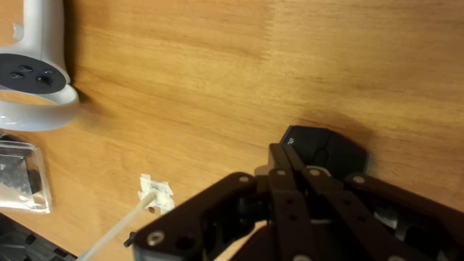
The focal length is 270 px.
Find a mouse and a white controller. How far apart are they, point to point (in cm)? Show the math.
Mouse: at (333, 152), depth: about 17.0 cm
White controller: at (32, 120), depth: about 22.3 cm
Gap across the image: about 23.3 cm
Depth gap = 22.3 - 17.0 = 5.3 cm
Total distance = sqrt(gap across the image^2 + depth gap^2) = sqrt(23.3^2 + 5.3^2) = 23.9 cm
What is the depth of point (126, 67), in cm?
24.7
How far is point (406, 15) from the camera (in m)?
0.15
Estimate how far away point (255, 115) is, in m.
0.21
